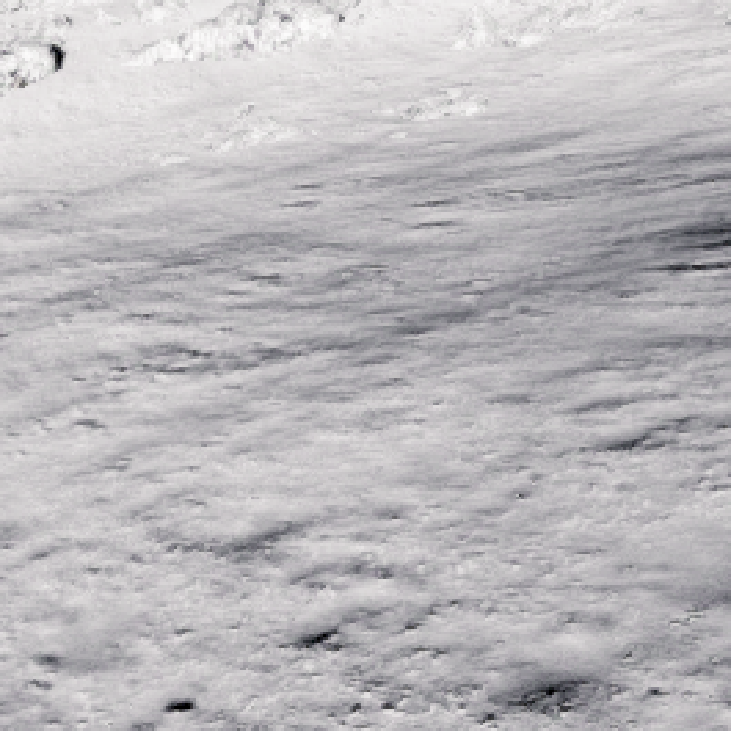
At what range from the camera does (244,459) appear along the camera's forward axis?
1196 cm

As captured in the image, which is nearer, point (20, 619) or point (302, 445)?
point (20, 619)

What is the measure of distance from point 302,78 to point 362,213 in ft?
74.1

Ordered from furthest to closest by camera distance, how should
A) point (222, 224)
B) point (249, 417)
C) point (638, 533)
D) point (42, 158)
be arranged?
1. point (42, 158)
2. point (222, 224)
3. point (249, 417)
4. point (638, 533)

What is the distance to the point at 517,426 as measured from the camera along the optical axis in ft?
36.6

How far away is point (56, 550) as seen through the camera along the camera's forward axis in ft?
35.0

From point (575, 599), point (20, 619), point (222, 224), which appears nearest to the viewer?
point (575, 599)

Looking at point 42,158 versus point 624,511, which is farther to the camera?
point 42,158

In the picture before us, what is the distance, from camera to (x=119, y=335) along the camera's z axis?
1870 centimetres

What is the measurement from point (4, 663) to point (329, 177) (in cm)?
2711

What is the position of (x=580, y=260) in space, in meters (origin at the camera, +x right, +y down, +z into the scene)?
(3.70, -1.70, 17.48)

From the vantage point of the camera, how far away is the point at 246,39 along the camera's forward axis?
50.4m

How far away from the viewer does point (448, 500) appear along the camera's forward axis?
9.87 m

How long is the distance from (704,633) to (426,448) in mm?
4652

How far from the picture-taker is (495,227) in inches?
868

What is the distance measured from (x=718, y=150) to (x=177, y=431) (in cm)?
1943

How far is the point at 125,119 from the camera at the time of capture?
45.4 meters

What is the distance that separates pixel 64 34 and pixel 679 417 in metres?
53.3

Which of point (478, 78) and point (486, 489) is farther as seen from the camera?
point (478, 78)

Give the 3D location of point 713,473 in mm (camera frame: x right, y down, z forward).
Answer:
(3259, 1117, 9176)

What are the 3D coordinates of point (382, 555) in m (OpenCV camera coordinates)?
(0.16, 1.98, 9.09)

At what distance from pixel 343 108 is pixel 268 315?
26976 mm

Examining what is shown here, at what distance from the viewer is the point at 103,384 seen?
53.0 feet
